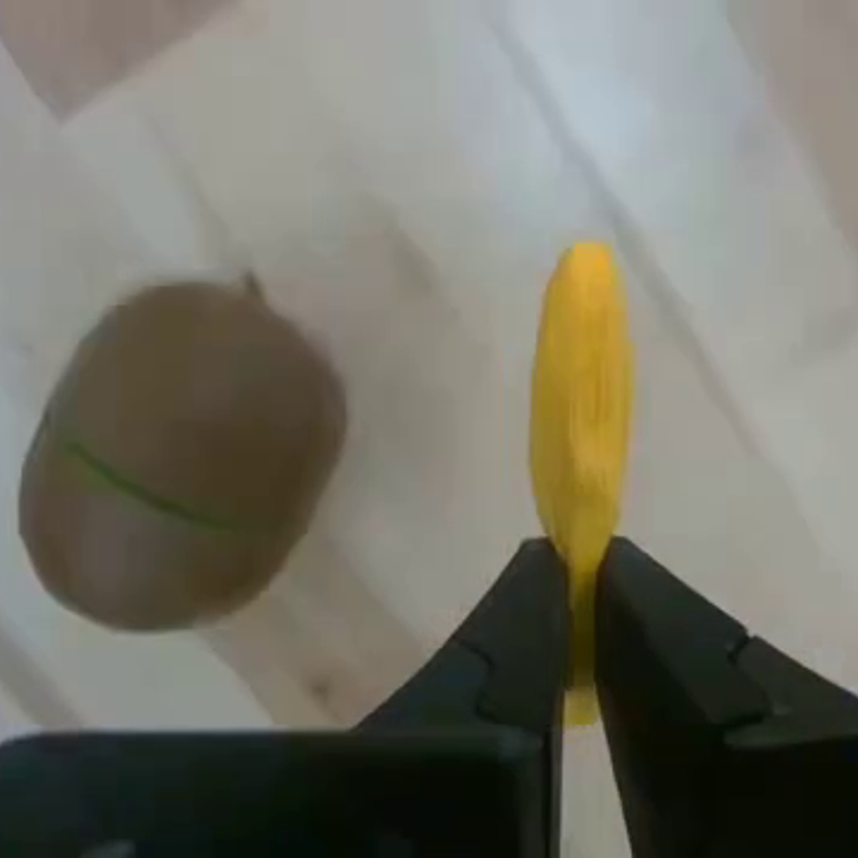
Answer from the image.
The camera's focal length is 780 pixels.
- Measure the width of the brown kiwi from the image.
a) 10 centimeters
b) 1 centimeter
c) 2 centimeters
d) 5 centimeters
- d
